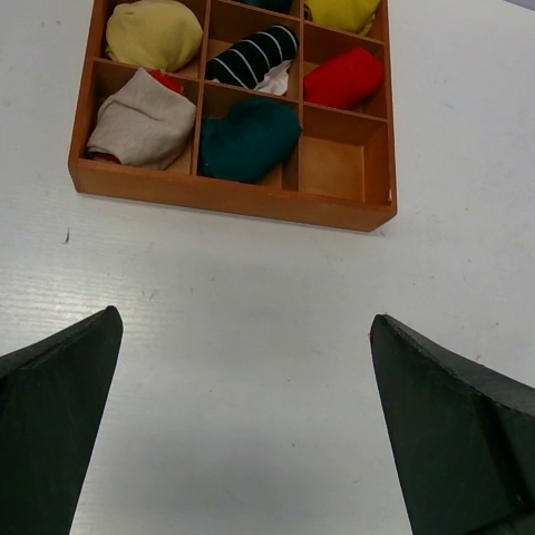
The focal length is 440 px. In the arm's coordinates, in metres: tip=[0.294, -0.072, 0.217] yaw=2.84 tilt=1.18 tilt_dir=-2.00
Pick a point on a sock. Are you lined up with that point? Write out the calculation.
Sock: at (349, 77)
Going straight down, the gripper lands at: (179, 362)
Gap right in the image ≈ 0.128 m
Gap up in the image ≈ 0.251 m
Image right, in the arm's axes = (cos(yaw), sin(yaw)) = (cos(2.84), sin(2.84)) = (-0.955, 0.297)
Image up, in the arm's axes = (-sin(yaw), cos(yaw)) = (-0.297, -0.955)
Move = gap right * image right + gap up * image up = 0.128 * (-0.955, 0.297) + 0.251 * (-0.297, -0.955) = (-0.197, -0.202) m
New position = tip + move = (0.294, -0.072) + (-0.197, -0.202) = (0.097, -0.274) m
Length of the move = sqrt((-0.197)^2 + (-0.202)^2) = 0.282 m
Lined up (within 0.02 m)? 0.282 >= 0.02, so no
